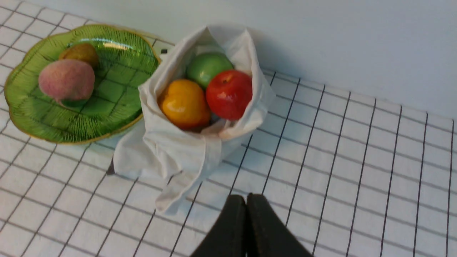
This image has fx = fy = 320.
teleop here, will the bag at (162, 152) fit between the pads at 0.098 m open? nope
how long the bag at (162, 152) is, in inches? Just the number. 10.9
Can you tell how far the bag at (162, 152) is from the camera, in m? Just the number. 0.510
